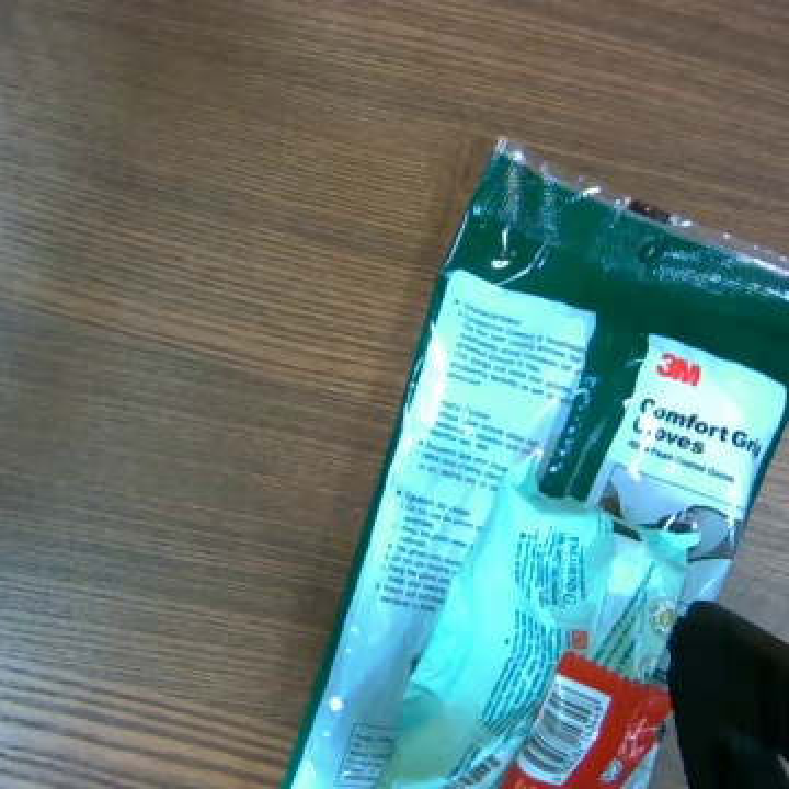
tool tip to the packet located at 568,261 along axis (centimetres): 17
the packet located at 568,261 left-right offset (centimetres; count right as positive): 9
